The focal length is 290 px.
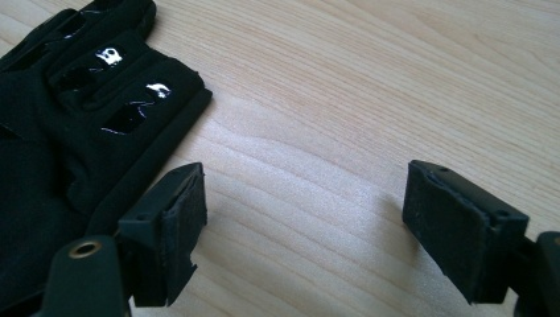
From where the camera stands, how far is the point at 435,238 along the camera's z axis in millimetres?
76

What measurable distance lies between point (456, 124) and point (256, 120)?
0.289 ft

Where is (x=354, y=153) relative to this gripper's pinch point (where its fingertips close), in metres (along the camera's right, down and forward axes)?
(0.022, -0.010, 0.006)

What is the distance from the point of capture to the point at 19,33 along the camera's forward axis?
0.490ft

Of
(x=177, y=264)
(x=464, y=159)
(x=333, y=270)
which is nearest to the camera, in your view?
(x=177, y=264)

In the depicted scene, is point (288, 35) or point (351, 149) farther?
point (288, 35)

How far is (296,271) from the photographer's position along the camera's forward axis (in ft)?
0.32

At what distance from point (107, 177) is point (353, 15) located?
14.6cm

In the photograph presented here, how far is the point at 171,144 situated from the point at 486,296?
0.361ft

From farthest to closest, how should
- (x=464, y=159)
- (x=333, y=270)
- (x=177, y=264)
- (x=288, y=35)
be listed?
1. (x=288, y=35)
2. (x=464, y=159)
3. (x=333, y=270)
4. (x=177, y=264)

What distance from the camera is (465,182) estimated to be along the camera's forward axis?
0.238ft

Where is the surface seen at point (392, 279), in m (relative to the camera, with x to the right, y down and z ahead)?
(0.039, 0.041, 0.097)

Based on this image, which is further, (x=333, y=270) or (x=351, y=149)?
(x=351, y=149)

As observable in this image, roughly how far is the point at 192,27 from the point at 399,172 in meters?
0.13

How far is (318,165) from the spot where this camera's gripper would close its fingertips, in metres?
0.01

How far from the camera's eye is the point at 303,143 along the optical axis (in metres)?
0.12

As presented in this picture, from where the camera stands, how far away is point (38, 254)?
0.296 ft

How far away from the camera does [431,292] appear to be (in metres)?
0.10

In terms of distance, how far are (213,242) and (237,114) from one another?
56 mm

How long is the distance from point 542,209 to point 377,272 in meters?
0.07

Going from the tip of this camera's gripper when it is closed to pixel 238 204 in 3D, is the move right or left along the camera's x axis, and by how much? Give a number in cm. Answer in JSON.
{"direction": "left", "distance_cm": 2.4}

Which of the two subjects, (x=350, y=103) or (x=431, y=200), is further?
(x=350, y=103)

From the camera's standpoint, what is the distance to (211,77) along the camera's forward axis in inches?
5.41

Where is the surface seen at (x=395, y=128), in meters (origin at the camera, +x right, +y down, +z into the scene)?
(0.051, -0.013, 0.125)

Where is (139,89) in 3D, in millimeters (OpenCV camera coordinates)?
(-58, -29, 119)

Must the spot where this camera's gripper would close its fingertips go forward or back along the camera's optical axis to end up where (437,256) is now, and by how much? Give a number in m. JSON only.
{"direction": "back", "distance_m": 0.036}

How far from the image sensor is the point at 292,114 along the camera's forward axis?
0.13 m
